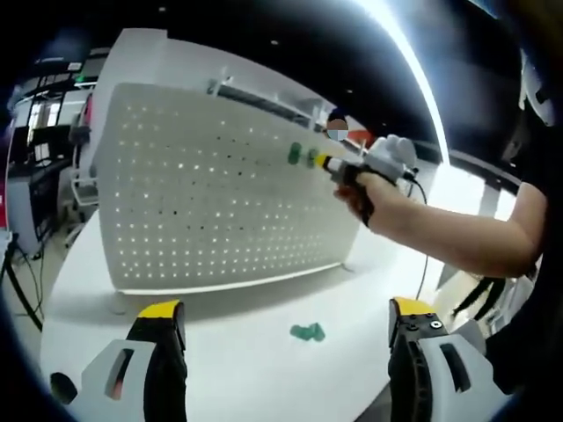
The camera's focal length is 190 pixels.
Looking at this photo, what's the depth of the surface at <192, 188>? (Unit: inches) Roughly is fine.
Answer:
11 in.
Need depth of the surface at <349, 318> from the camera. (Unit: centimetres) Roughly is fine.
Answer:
39 cm.
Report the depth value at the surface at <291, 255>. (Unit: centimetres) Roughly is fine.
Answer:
47 cm.
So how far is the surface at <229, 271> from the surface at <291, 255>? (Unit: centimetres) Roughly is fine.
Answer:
17 cm.
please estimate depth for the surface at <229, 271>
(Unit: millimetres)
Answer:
377 mm.
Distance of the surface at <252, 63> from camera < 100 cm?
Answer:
No.
